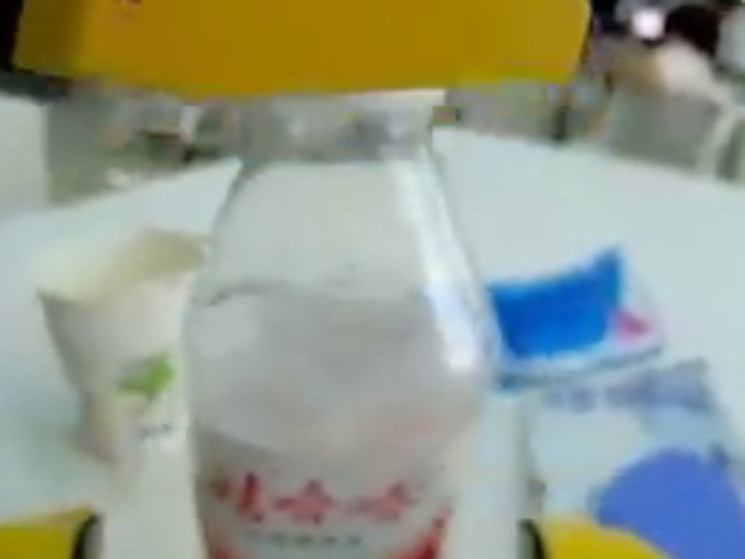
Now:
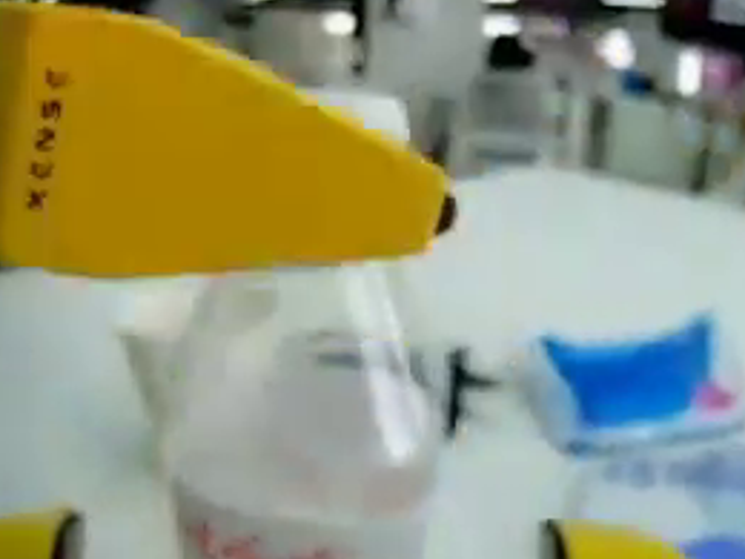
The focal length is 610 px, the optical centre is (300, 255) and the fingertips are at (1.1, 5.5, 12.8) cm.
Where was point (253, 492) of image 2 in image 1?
[306, 431]
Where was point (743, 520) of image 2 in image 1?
[686, 434]
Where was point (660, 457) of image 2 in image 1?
[594, 383]
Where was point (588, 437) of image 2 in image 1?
[519, 369]
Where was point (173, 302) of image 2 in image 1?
[83, 259]
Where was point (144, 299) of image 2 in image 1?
[57, 255]
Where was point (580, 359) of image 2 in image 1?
[500, 295]
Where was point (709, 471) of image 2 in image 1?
[644, 392]
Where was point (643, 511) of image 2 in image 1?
[588, 434]
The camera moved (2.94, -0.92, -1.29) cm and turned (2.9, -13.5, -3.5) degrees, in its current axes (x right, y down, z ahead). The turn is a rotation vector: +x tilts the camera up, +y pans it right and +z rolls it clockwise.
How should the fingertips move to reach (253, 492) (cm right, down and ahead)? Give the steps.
Same point in image 1: (306, 431)
Lens distortion: small
With the camera's turn undone = (306, 431) rotated by (-2.9, 13.5, 3.5) degrees = (442, 475)
Shift in x = 442 − 253 = 189 px
Pixels from centre = 442 − 300 = 142 px
Depth = (focal length × move right − pixels from centre × move ahead) / shift = (610 × 2.94 − 142 × (-1.29)) / 189 = (1793.4 − (-183.18)) / 189 = 1976.58 / 189 = 10.5 cm
Right of the camera ≈ -0.8 cm
Down from the camera ≈ 4.3 cm
Offset = (right, down, depth) − fingertips = (-0.8, 4.3, 10.5) − (1.1, 5.5, 12.8) = (-1.9, -1.2, -2.3) cm
Would closing now pinch that exact spot? maybe
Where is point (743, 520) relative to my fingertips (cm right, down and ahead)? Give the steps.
Same point in image 1: (686, 434)
Lens distortion: too large to triangulate
Depth ≈ 19.4 cm
Right of the camera ≈ 19.2 cm
Down from the camera ≈ 11.5 cm
Offset = (right, down, depth) − fingertips = (19.2, 11.5, 19.4) − (1.1, 5.5, 12.8) = (18.1, 6.0, 6.6) cm
Would closing now pinch that exact spot? no
